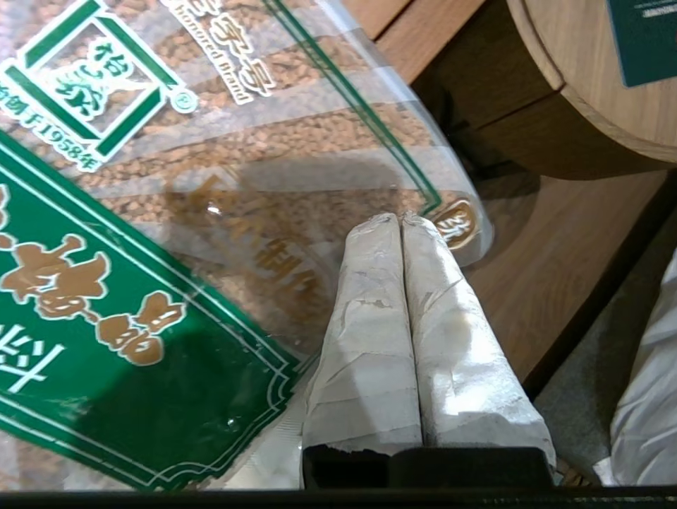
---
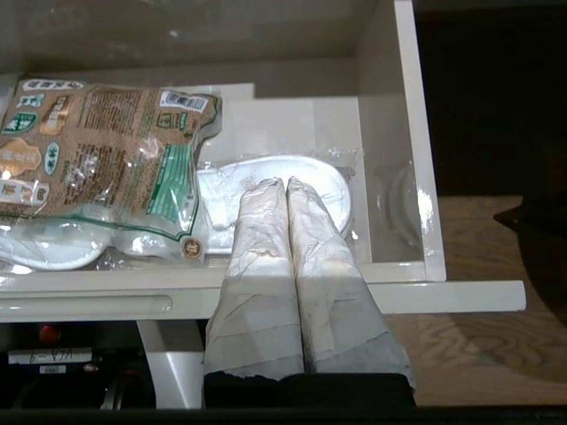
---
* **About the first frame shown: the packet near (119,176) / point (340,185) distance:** 6cm
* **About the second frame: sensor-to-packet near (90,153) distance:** 39cm
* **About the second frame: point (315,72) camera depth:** 45cm
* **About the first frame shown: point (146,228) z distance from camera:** 12cm
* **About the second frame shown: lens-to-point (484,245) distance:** 83cm
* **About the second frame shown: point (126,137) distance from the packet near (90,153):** 4cm
